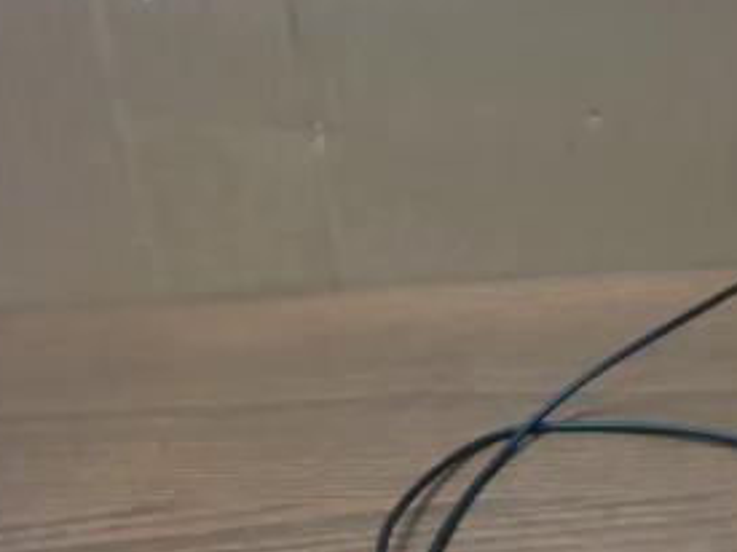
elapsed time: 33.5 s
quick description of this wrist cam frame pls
A dark cable loops and crosses over itself on a brown wood-grain surface, with a plain grey-beige panel or wall behind it.
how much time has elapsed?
33.5 s have elapsed.
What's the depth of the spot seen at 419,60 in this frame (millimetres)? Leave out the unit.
586
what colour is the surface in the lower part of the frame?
Brown, wood-grain look
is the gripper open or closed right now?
Can't tell, the gripper isn't visible in this photo.
